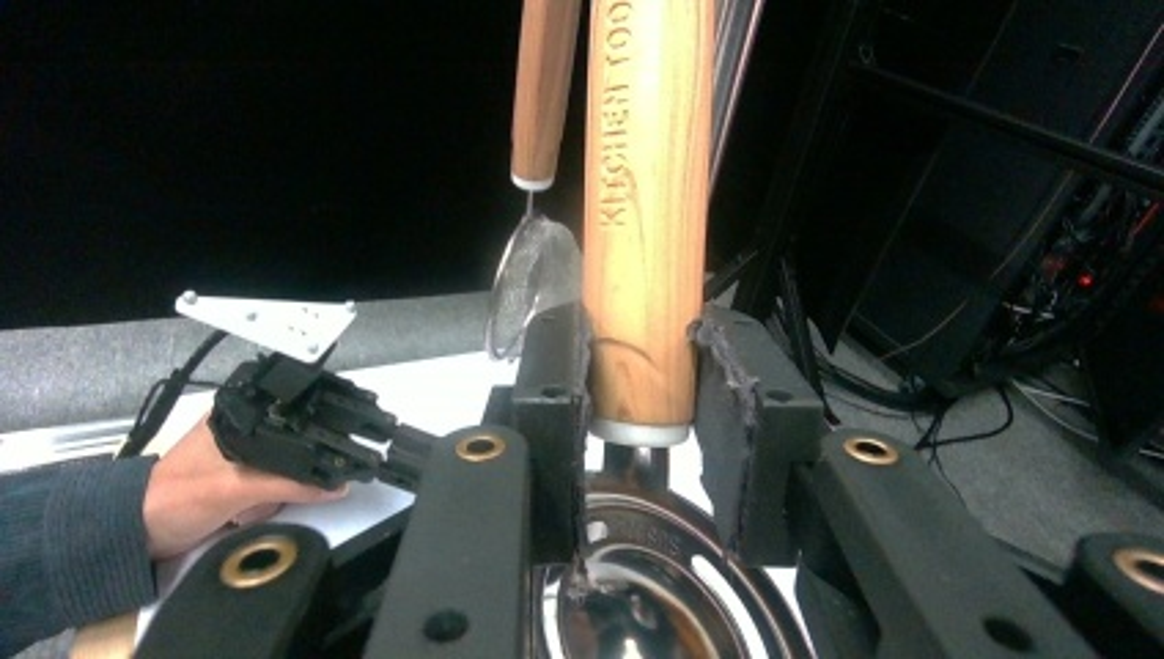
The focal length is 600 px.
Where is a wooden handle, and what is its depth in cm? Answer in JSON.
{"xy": [649, 102], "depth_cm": 9.7}
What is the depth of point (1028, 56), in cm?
119.1
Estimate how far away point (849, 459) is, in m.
0.07
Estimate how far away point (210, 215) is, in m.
1.13
